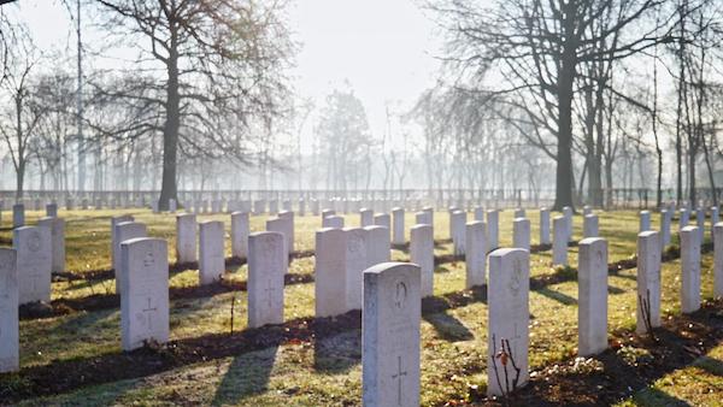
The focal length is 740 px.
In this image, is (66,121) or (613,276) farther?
(66,121)

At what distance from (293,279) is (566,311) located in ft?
16.0

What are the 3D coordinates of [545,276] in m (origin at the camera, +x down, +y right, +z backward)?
(1.35, 3.39, -13.64)

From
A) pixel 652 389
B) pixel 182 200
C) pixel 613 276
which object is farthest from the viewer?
pixel 182 200

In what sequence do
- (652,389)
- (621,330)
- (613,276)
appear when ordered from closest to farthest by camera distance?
(652,389), (621,330), (613,276)

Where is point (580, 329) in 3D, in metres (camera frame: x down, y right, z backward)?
(1.34, 2.33, -7.88)

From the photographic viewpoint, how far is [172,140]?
30.2m

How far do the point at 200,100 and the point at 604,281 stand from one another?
79.9 ft

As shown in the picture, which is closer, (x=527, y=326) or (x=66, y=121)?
(x=527, y=326)

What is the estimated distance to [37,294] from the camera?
10531mm

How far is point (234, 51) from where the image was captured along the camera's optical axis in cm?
1498

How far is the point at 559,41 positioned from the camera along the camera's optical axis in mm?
26469

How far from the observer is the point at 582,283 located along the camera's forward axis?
7.89 metres

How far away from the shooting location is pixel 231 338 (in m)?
8.61

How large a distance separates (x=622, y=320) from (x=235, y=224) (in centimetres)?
849

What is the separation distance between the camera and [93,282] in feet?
41.6

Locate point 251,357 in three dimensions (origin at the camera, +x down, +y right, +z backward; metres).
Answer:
(1.64, -1.18, -7.88)

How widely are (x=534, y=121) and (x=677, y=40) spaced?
11329 mm

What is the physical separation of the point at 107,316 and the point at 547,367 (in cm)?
588

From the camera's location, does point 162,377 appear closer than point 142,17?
Yes

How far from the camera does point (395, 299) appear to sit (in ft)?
17.9

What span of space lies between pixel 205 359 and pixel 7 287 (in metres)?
2.07

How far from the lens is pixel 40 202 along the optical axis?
131 feet
